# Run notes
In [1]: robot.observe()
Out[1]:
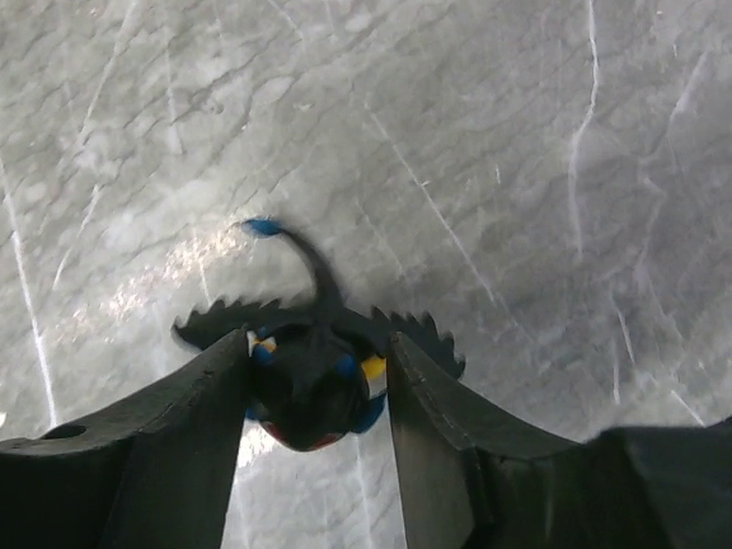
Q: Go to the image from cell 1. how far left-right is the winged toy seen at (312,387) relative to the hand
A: Close to 0.1 centimeters to the left.
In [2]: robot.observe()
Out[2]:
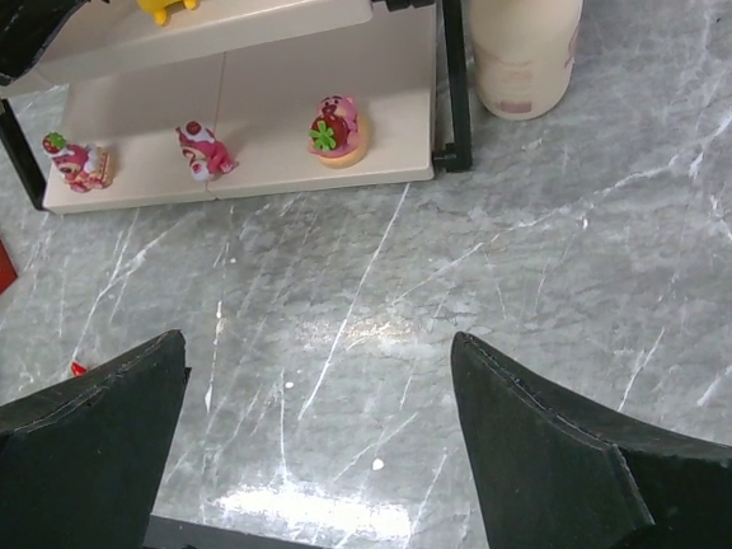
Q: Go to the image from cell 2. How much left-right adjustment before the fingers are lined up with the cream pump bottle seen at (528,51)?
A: Roughly 14.2 centimeters to the right.
